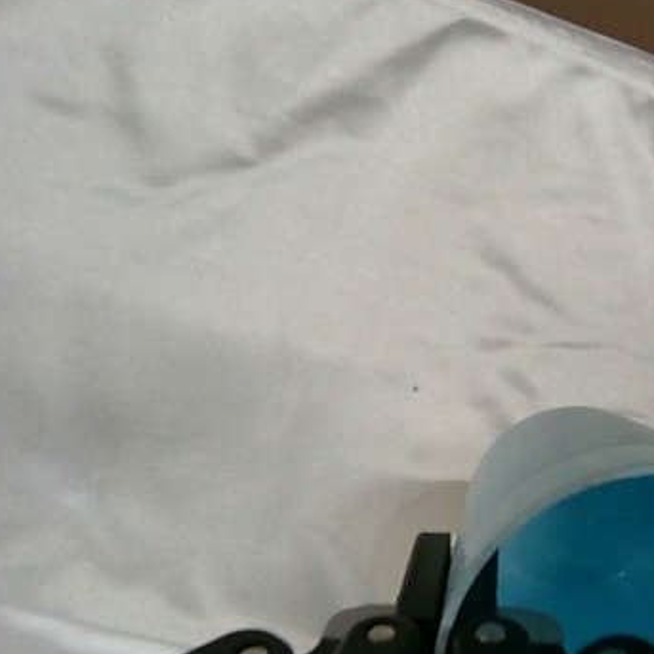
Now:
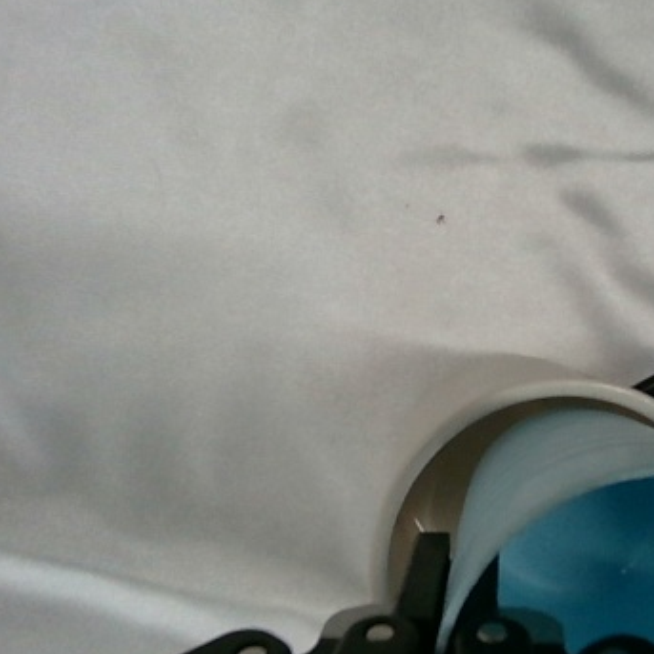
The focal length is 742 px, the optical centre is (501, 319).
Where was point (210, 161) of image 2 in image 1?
[256, 348]
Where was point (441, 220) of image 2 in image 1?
[415, 389]
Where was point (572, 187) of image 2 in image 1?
[506, 366]
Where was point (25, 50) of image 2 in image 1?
[130, 272]
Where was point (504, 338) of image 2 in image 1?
[456, 470]
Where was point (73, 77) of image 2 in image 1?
[162, 290]
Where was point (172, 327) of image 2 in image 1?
[224, 464]
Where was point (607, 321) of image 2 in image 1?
hidden
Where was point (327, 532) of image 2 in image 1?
[327, 608]
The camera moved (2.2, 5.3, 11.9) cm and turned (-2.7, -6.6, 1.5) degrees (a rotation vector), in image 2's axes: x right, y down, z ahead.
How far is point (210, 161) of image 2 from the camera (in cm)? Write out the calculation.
Same point in image 1: (256, 348)
Lens distortion: small
Corrected for the turn = (256, 348) rotated by (2.7, 6.6, -1.5) degrees = (348, 318)
Disparity in y = 318 − 161 = 157 px
Pixels from centre = 318 − 319 = -1 px
Depth = (focal length × move down − pixels from centre × move ahead) / disparity = (742 × 5.3 − (-1) × 11.9) / 157 = (3932.6 − (-11.9)) / 157 = 3944.5 / 157 = 25.1 cm
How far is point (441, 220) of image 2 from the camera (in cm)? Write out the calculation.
Same point in image 1: (415, 389)
Lens distortion: small
Corrected for the turn = (415, 389) rotated by (2.7, 6.6, -1.5) degrees = (502, 355)
Disparity in y = 355 − 220 = 135 px
Pixels from centre = 355 − 319 = 36 px
Depth = (focal length × move down − pixels from centre × move ahead) / disparity = (742 × 5.3 − 36 × 11.9) / 135 = (3932.6 − 428.4) / 135 = 3504.2 / 135 = 26.0 cm
